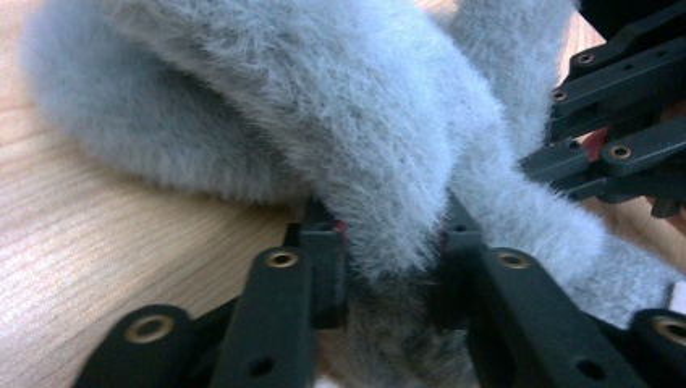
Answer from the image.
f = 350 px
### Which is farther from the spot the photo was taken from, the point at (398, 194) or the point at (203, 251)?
It's the point at (203, 251).

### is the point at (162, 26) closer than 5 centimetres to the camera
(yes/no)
No.

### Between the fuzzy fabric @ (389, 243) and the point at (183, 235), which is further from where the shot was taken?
The point at (183, 235) is further away.

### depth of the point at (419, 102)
The depth is 8.4 centimetres.

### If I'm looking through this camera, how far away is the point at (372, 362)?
Roughly 8.8 centimetres from the viewpoint.

